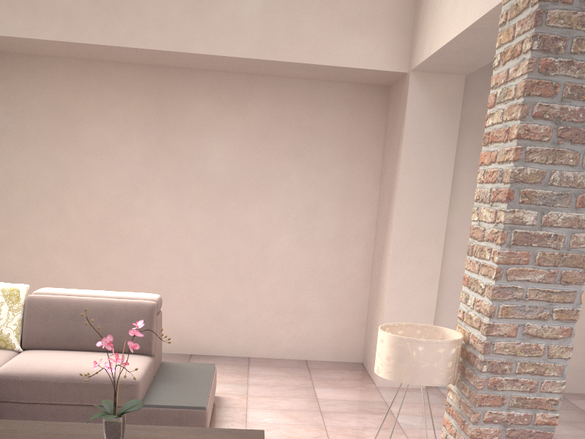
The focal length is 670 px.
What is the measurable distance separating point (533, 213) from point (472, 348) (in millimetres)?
634

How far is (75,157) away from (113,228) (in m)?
0.59

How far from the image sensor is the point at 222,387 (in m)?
4.79

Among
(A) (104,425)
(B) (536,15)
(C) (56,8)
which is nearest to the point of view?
(A) (104,425)

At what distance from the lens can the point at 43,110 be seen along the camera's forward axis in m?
5.63

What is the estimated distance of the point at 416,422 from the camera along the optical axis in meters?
4.26

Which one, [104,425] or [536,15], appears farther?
[536,15]

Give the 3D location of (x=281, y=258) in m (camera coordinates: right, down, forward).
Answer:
(-0.10, 0.32, 5.77)

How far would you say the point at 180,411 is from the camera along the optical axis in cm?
359

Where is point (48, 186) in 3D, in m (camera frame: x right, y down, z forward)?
(-1.93, -0.24, 5.65)

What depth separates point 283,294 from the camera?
19.0 feet

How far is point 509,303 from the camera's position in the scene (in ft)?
9.22

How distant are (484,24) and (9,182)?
380 cm

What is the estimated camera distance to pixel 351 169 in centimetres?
577

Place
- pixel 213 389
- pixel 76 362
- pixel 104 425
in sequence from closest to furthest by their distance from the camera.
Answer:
pixel 104 425
pixel 76 362
pixel 213 389

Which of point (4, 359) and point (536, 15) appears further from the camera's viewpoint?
point (4, 359)

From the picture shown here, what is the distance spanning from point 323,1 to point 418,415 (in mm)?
2832

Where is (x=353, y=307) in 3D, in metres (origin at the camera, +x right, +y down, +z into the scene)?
(0.53, 0.74, 5.82)

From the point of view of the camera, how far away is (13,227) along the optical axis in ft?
18.5

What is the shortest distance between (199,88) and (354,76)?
3.98 feet

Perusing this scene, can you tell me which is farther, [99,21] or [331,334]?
[331,334]

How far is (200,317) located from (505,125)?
11.4 ft

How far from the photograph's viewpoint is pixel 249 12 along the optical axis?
16.4 feet
